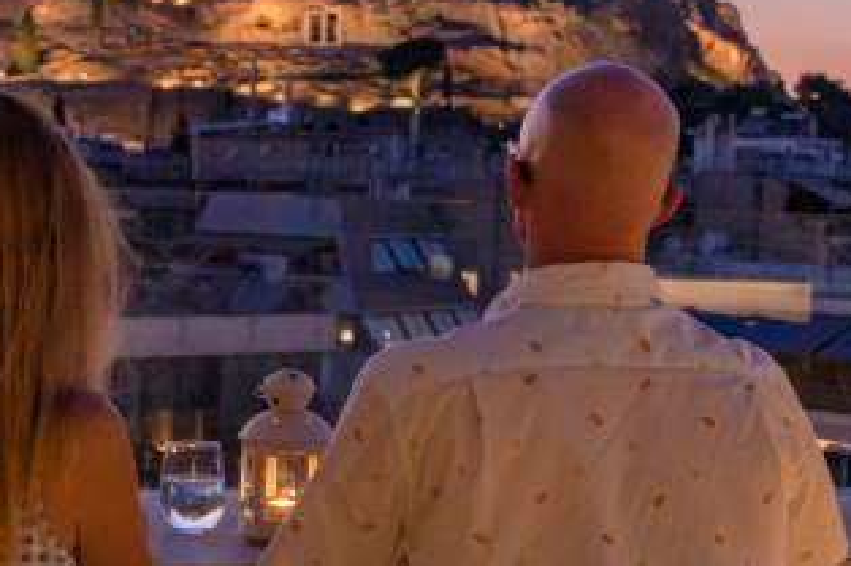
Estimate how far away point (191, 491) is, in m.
2.105
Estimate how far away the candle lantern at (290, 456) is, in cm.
203.7
